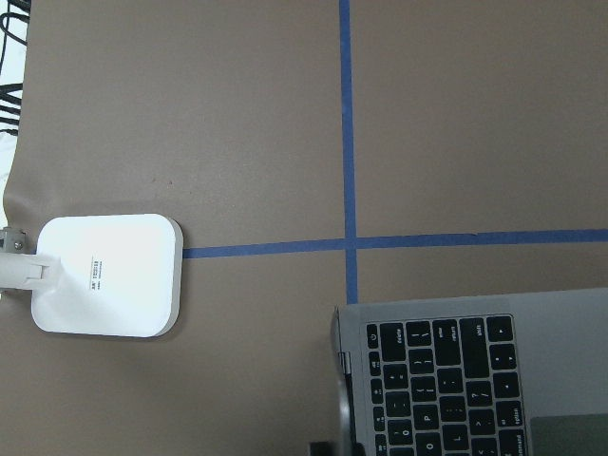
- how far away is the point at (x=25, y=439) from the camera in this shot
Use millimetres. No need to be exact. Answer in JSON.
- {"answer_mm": 462}
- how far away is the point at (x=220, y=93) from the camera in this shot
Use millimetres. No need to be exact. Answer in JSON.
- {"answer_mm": 457}
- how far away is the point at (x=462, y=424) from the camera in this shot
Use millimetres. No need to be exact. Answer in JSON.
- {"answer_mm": 286}
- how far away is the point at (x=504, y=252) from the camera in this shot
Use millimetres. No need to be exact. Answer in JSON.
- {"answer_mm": 355}
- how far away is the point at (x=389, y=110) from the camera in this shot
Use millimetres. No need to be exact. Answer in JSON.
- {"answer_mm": 401}
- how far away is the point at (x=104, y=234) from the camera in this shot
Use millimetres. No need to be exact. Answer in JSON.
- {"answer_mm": 451}
